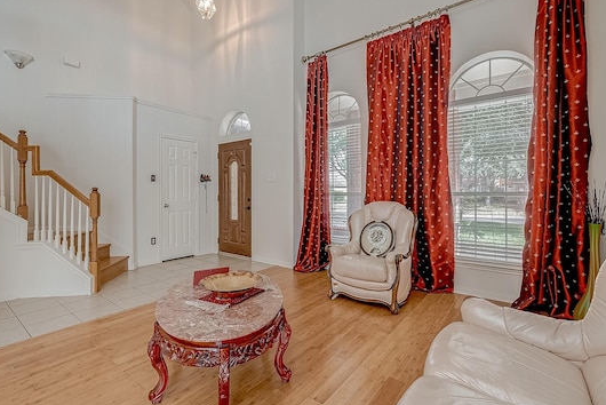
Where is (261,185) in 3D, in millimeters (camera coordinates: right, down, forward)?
(-694, -280, 4914)

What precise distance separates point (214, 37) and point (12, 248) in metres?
4.57

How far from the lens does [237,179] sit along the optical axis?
17.5ft

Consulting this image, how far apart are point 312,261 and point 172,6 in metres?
5.55

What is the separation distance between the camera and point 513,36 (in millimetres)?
3073

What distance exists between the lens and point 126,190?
4.50 meters

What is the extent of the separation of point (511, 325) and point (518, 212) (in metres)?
2.10

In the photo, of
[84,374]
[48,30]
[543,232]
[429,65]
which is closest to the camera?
[84,374]

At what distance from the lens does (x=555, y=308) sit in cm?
277

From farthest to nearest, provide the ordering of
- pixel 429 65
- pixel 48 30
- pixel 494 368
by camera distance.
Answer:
pixel 48 30
pixel 429 65
pixel 494 368

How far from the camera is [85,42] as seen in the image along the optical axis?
4636 mm

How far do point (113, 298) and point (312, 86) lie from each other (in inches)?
145

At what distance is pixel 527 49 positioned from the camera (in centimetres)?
302

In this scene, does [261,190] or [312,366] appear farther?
[261,190]

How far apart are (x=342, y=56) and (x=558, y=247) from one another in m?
3.38

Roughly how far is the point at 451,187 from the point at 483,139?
624 mm

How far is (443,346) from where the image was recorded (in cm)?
145

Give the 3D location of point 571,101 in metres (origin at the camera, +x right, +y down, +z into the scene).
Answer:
(2.40, -0.91, 2.71)

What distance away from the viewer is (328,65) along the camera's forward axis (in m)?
4.38

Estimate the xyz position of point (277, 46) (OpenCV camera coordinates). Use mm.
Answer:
(-407, -2435, 4589)

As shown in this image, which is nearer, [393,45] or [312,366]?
[312,366]

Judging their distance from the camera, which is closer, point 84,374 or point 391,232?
point 84,374

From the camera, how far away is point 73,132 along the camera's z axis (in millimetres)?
4350
